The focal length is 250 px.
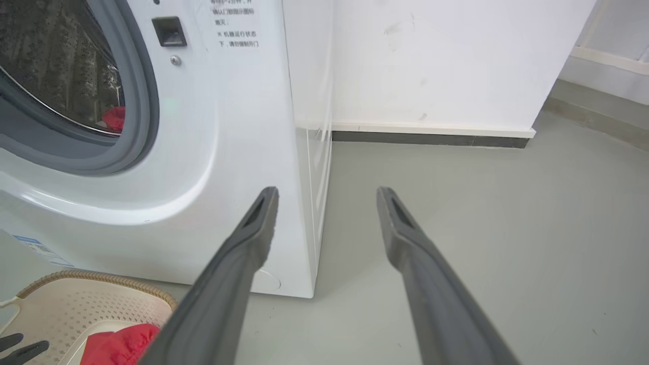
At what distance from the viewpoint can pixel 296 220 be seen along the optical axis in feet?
1.062

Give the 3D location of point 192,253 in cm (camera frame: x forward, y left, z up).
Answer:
(40.9, 21.4, -12.2)

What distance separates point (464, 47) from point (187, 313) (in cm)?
87.5

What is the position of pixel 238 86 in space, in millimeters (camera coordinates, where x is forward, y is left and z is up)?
(208, 71, 77)

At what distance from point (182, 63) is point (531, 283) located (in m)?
0.717

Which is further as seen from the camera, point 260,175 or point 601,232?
point 601,232

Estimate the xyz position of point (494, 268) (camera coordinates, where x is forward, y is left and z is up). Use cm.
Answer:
(54.3, -38.0, -19.7)

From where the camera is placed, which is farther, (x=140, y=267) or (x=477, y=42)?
(x=477, y=42)

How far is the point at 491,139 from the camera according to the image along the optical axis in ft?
2.823

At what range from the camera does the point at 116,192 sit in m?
0.358

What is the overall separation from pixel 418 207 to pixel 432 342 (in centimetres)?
67.5

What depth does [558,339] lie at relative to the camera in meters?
0.430

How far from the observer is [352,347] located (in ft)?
1.459

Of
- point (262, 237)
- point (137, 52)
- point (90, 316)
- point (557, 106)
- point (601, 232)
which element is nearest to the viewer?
point (262, 237)

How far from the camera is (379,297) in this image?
20.08 inches

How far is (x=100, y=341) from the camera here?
1.293 feet

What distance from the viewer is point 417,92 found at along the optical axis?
800mm

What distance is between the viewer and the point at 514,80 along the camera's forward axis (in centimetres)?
73.9

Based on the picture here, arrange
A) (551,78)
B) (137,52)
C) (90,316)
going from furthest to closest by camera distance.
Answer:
(551,78), (90,316), (137,52)

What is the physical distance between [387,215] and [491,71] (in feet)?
2.823

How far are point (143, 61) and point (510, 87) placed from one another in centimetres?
92.5

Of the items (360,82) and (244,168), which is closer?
(244,168)

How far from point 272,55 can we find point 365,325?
0.481m
